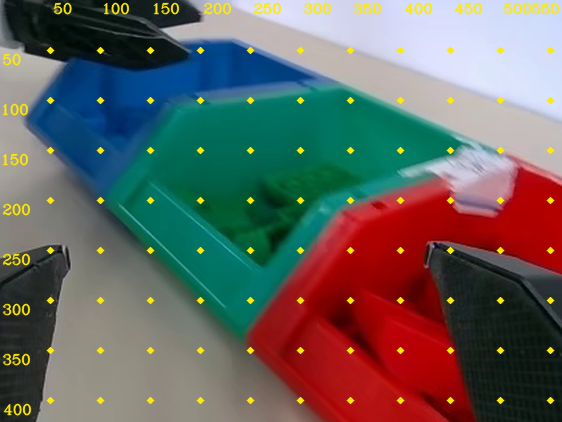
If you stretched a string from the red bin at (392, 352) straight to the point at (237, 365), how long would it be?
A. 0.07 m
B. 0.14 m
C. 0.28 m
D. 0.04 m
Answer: A
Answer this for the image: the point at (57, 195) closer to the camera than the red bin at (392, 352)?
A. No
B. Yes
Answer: A
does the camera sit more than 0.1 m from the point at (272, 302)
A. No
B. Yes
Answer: B
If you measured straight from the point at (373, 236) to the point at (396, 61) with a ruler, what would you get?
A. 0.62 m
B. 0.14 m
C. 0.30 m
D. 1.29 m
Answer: A
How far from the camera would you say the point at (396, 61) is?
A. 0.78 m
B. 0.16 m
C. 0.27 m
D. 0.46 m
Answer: A
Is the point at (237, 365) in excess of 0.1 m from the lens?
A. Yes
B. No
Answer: A
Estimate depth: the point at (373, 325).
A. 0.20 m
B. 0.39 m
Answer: A
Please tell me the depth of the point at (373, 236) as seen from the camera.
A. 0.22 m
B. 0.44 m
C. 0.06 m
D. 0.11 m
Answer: A
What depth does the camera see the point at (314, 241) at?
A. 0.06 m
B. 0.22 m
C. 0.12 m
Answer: B
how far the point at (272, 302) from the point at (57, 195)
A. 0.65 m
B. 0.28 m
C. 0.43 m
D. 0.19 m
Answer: D
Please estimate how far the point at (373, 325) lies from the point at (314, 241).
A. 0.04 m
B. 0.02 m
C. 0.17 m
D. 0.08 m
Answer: A
